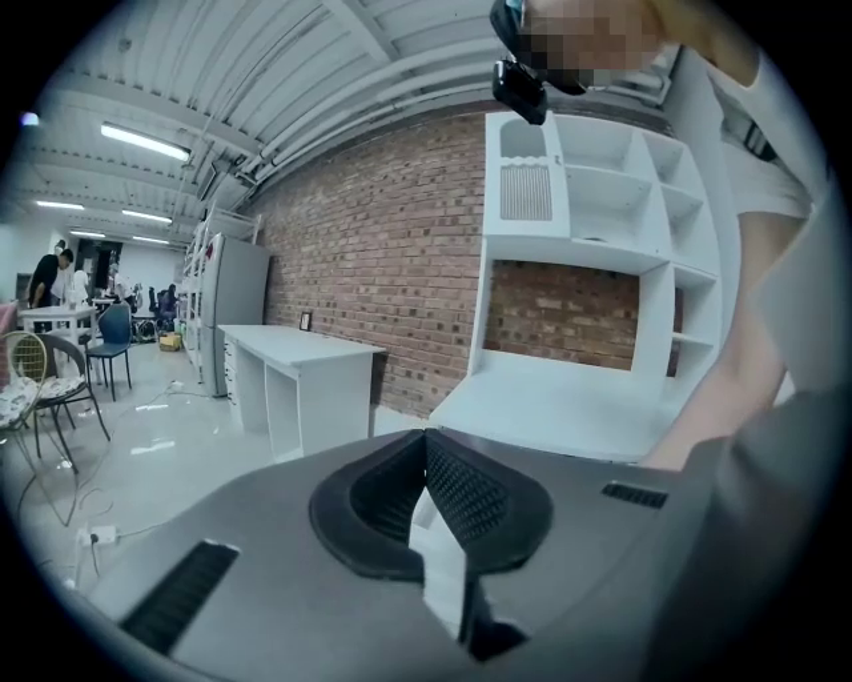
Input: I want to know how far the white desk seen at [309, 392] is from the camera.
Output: 0.739m
